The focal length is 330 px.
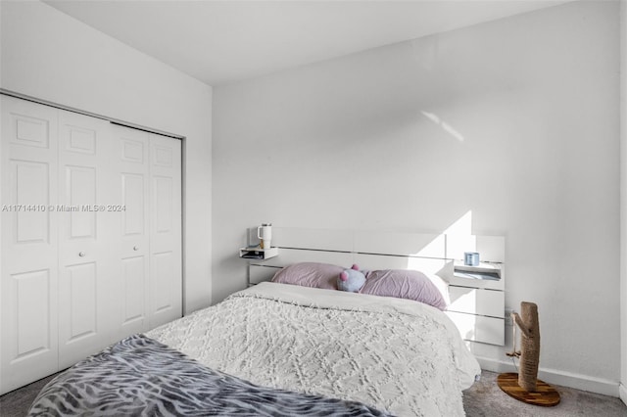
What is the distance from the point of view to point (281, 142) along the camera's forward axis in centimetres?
341

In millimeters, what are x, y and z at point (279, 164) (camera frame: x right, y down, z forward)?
(-353, -456, 3412)

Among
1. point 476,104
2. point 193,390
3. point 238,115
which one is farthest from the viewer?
point 238,115

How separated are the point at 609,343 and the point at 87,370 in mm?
3104

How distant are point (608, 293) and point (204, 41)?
3.67 meters

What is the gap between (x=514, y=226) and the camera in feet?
8.14

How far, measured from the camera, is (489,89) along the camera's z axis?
2564 millimetres

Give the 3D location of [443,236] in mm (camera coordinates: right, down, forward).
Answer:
(1053, 227, 2648)

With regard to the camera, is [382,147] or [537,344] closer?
[537,344]

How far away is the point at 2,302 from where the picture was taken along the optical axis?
2.15 metres

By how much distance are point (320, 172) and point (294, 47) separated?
1163mm

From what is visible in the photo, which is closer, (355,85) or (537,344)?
(537,344)

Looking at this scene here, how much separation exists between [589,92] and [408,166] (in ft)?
4.33

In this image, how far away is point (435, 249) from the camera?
8.74ft

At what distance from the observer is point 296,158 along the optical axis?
3328 millimetres

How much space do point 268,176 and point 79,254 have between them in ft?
5.84

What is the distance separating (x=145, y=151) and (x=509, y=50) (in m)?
3.28

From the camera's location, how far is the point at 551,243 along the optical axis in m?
2.38

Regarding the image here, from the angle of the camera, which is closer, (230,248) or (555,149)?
(555,149)

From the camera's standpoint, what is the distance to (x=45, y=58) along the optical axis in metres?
2.32

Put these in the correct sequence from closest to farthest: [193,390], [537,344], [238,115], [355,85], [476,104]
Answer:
[193,390] → [537,344] → [476,104] → [355,85] → [238,115]

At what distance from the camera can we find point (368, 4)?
7.77 ft

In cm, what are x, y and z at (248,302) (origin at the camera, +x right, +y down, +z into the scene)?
(-46, 66, 229)
